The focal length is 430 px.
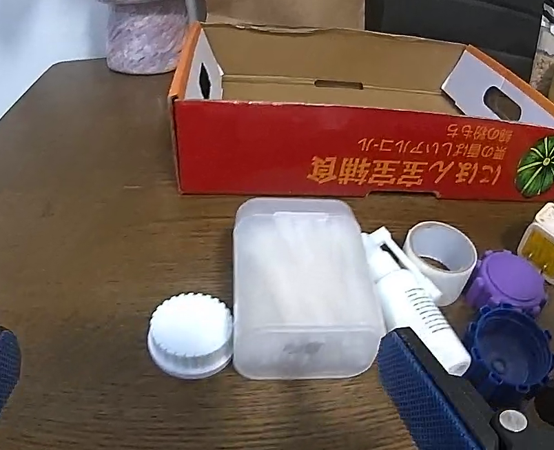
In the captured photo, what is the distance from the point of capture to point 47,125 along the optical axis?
0.353 metres

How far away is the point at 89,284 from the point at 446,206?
248 mm

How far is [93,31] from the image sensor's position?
0.509 m

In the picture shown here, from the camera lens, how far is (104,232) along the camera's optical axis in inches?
9.67

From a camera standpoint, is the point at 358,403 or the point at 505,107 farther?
the point at 505,107

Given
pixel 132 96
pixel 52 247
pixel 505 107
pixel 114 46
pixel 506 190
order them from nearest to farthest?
1. pixel 52 247
2. pixel 506 190
3. pixel 505 107
4. pixel 132 96
5. pixel 114 46

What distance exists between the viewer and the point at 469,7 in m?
0.448

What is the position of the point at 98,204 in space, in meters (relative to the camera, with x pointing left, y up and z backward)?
(0.119, 0.014, -0.267)

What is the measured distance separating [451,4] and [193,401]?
0.511 meters

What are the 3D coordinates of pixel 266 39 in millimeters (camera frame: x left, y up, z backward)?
(6, 198, -426)

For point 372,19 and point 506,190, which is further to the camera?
point 372,19

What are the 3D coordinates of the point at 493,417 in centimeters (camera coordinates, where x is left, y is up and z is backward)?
(-4.6, -3.8, -7.2)

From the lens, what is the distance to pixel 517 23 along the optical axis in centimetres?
46.1

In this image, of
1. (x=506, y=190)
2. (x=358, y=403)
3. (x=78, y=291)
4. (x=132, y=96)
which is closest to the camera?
(x=358, y=403)

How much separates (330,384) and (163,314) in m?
0.082

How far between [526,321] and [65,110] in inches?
16.75

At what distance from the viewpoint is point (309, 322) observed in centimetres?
16.1

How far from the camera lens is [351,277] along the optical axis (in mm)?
183

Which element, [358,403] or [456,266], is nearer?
[358,403]

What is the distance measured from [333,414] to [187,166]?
0.174 metres

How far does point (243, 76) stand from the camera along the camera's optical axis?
450 millimetres

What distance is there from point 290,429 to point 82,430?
8.7 cm

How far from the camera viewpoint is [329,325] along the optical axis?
161mm
